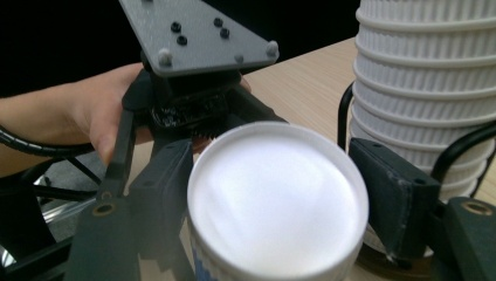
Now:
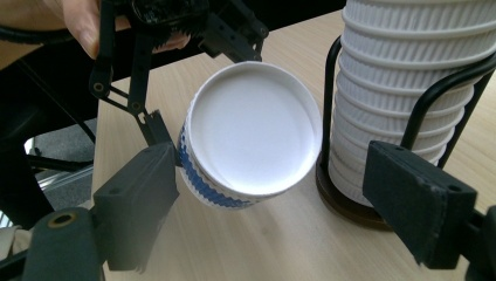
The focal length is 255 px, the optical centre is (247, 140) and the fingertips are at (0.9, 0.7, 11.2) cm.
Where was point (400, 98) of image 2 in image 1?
[419, 153]
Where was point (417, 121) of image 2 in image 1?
[439, 178]
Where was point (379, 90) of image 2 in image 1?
[397, 144]
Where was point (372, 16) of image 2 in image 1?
[386, 76]
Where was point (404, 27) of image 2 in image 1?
[419, 88]
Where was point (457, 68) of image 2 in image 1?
[477, 126]
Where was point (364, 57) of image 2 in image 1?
[378, 113]
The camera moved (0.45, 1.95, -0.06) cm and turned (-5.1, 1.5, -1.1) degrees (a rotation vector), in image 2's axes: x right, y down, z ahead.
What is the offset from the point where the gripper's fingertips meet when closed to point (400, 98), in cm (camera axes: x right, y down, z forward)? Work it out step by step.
In image 1: (419, 153)
Lens distortion: small
Without the rotation = (419, 153) rotated by (5.1, -1.5, 1.1) degrees = (409, 133)
Disparity in y = 133 − 98 = 35 px
Pixels from centre = 133 − 140 = -7 px
Depth = (focal length × move down − pixels from centre × move ahead) / disparity = (255 × 1.95 − (-7) × (-0.06)) / 35 = (497.25 − 0.42) / 35 = 496.83 / 35 = 14.2 cm
Right of the camera = (x − centre x) × depth / focal length = (400 − 247) × 14.2 / 255 = 8.5 cm
Down from the camera = (y − centre y) × depth / focal length = (98 − 140) × 14.2 / 255 = -2.3 cm
From the fingertips = (right, down, depth) − fingertips = (8.5, -2.3, 14.2) − (0.9, 0.7, 11.2) = (7.6, -3.0, 3.0) cm
Between the fingers? no
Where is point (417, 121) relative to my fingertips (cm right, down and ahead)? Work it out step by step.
In image 1: (439, 178)
Lens distortion: small
Without the rotation = (439, 178) rotated by (5.1, -1.5, 1.1) degrees = (426, 158)
Disparity in y = 158 − 121 = 37 px
Pixels from centre = 158 − 140 = 18 px
Depth = (focal length × move down − pixels from centre × move ahead) / disparity = (255 × 1.95 − 18 × (-0.06)) / 37 = (497.25 − (-1.08)) / 37 = 498.33 / 37 = 13.5 cm
Right of the camera = (x − centre x) × depth / focal length = (417 − 247) × 13.5 / 255 = 9.0 cm
Down from the camera = (y − centre y) × depth / focal length = (121 − 140) × 13.5 / 255 = -1.0 cm
From the fingertips = (right, down, depth) − fingertips = (9.0, -1.0, 13.5) − (0.9, 0.7, 11.2) = (8.1, -1.7, 2.3) cm
Between the fingers? no
